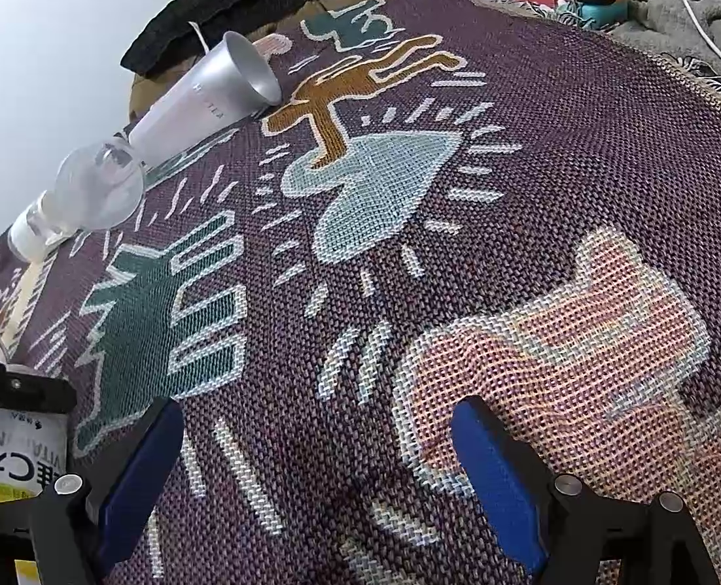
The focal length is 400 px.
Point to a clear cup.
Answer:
(99, 185)

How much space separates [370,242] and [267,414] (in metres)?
0.09

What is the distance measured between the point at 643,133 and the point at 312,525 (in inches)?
9.23

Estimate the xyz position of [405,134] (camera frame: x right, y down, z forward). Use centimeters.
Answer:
(2.9, -9.7, 23.4)

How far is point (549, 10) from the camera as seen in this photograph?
10.84 inches

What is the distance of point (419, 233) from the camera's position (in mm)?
180

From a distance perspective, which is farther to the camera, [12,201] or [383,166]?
[12,201]

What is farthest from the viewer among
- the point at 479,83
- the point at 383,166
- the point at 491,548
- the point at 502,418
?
the point at 479,83

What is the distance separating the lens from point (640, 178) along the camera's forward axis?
144 millimetres

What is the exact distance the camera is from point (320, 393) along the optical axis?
147 mm

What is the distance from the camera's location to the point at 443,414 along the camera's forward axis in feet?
0.41

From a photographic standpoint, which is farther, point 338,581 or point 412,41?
point 412,41

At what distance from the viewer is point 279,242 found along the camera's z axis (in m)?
0.22

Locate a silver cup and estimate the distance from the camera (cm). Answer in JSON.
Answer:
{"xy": [211, 97], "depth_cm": 31.3}

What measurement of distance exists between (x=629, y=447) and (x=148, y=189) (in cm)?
41.3

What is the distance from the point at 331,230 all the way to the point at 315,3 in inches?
20.37

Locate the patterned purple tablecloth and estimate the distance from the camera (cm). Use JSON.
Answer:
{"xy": [505, 185], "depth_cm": 17.5}

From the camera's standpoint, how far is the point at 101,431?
17.6 centimetres

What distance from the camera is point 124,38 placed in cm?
122.2

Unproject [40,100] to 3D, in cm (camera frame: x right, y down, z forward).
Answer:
(-141.5, -88.9, 124.2)
